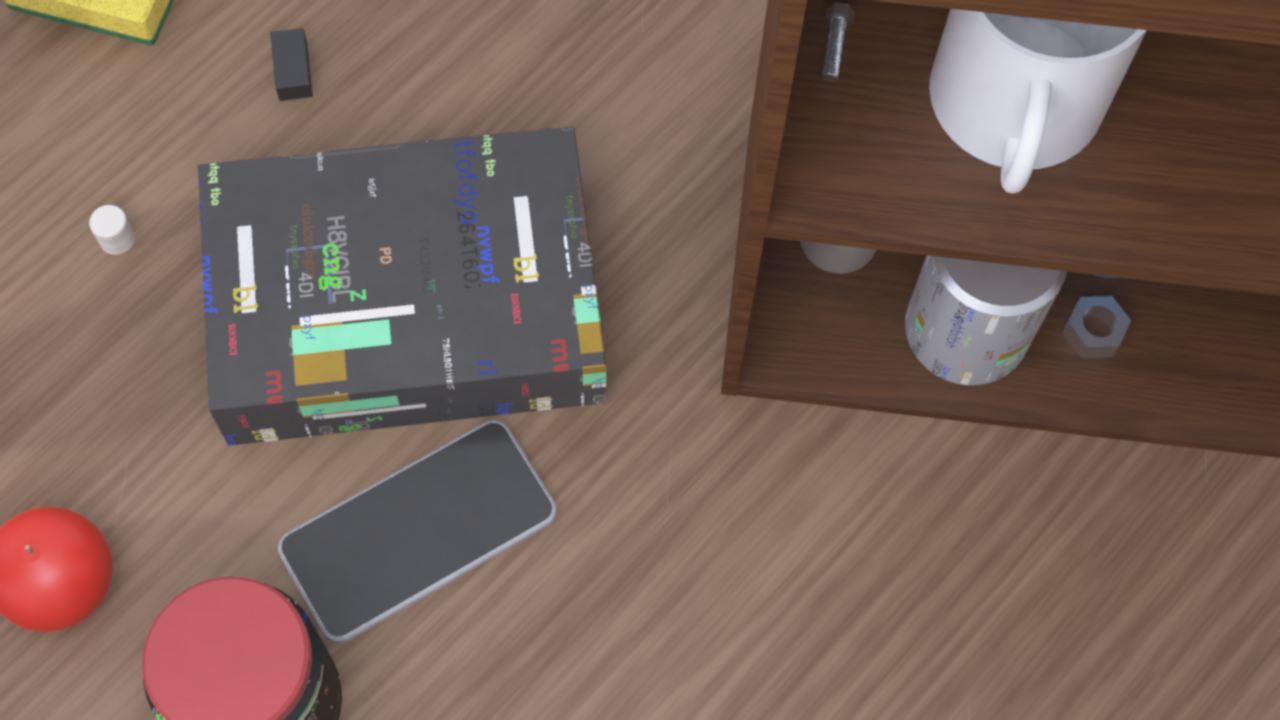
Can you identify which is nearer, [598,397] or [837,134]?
[837,134]

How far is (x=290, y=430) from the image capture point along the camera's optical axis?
1.10 m

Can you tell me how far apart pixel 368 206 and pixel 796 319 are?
261mm

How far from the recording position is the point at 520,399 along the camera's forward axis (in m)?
1.10

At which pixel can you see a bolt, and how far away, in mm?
[838,26], 956 mm

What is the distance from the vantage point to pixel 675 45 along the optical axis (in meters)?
1.22

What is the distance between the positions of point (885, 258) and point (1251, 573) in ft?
0.92

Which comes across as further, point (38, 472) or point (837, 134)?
point (38, 472)

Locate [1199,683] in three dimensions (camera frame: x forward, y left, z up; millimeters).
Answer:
(1070, -313, -181)

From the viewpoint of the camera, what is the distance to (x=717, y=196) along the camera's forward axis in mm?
1180

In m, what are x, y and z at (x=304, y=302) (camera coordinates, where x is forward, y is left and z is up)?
(1.082, 0.190, 0.033)

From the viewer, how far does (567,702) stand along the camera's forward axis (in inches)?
41.72

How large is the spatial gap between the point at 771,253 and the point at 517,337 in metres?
0.18

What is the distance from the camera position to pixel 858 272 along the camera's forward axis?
1.15 meters

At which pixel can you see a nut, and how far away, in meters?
(1104, 313), 1.135 meters

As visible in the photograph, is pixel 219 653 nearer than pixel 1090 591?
Yes

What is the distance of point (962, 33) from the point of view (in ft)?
2.88

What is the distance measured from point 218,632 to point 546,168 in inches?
13.17

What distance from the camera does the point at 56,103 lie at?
119.6 cm
